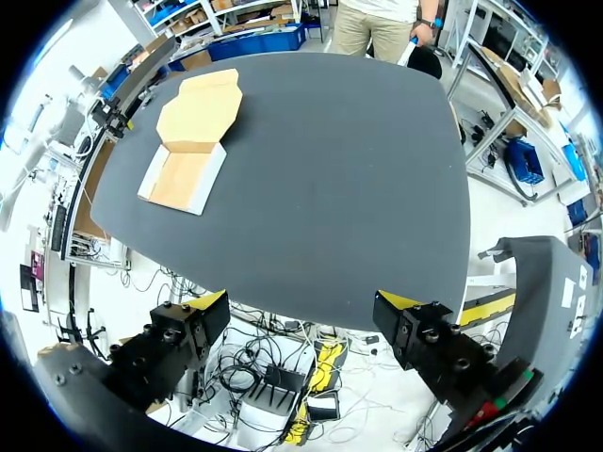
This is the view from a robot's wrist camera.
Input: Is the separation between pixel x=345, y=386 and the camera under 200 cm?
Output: yes
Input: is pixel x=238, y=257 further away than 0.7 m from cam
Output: no
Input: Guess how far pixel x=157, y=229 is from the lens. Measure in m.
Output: 0.35 m
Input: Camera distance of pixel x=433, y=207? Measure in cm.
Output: 29 cm
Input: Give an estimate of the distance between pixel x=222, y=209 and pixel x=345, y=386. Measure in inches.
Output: 44 in
